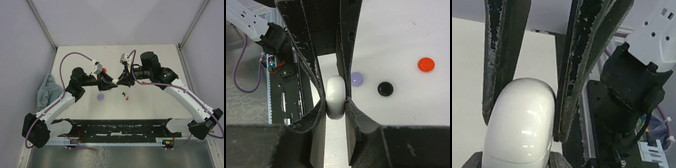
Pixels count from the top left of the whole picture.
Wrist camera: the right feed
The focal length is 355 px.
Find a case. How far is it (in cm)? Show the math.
Pixel: (518, 145)
Opposite edges: (484, 138), (549, 151)
Span in pixels = √((549 - 484)² + (151 - 138)²) = 66 px
True span ≈ 2.1 cm
Depth = focal length · true span / span in pixels = 355 · 2.1 / 66 = 11.3 cm
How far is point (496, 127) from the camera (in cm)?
11.2
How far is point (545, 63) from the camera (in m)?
0.672
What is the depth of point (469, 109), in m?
0.555
